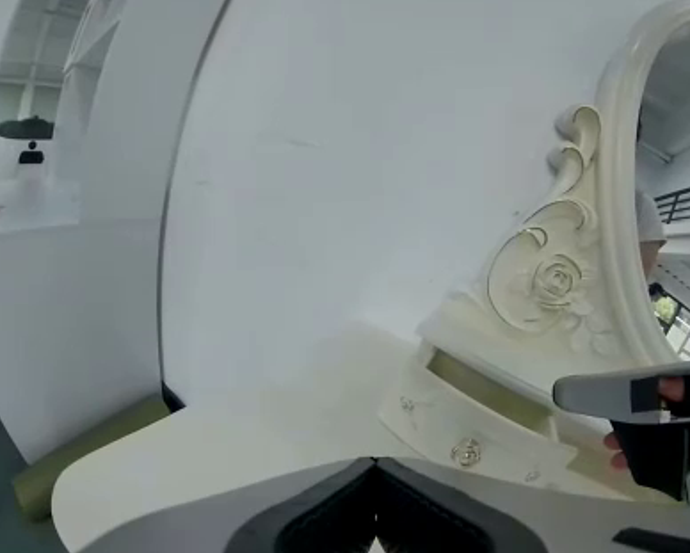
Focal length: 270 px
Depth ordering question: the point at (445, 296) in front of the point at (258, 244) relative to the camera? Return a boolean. True
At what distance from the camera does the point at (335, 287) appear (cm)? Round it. Approximately 48 cm
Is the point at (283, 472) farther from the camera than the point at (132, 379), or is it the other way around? The point at (132, 379)
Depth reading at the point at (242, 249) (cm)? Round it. Approximately 59 cm
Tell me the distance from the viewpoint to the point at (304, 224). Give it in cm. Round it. Approximately 50 cm
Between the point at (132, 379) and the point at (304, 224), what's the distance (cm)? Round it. Approximately 86 cm
